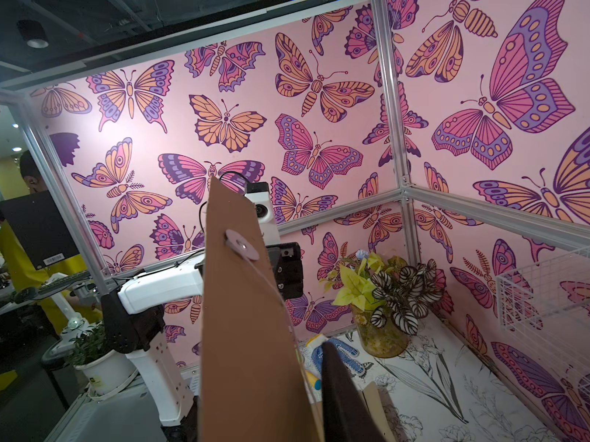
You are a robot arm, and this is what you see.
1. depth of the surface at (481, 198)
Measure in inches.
roughly 21.6 in
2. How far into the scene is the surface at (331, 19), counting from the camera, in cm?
roughly 70.5 cm
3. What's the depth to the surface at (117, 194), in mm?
roughly 757 mm
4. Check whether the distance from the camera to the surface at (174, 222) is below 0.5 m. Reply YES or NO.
NO
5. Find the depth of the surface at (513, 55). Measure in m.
roughly 0.404 m
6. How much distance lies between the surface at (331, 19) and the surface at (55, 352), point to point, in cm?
roughly 176.4 cm
